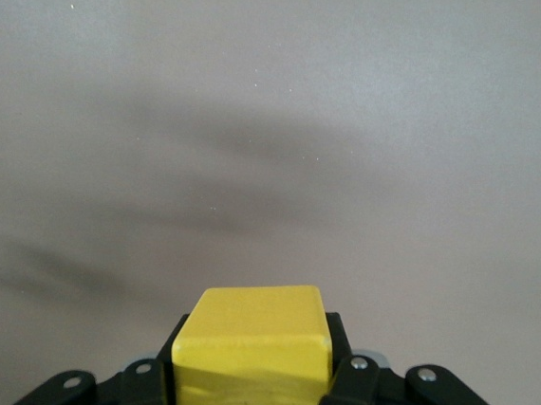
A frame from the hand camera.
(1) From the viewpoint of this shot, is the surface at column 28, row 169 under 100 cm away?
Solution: Yes
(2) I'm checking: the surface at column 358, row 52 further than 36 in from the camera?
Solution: No
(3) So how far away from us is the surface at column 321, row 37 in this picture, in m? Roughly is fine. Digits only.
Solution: 0.38
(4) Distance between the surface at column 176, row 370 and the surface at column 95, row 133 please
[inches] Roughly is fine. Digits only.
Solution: 15
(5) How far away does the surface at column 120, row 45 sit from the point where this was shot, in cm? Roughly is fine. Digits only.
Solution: 41
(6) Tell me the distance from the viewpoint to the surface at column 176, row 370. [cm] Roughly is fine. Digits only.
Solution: 12
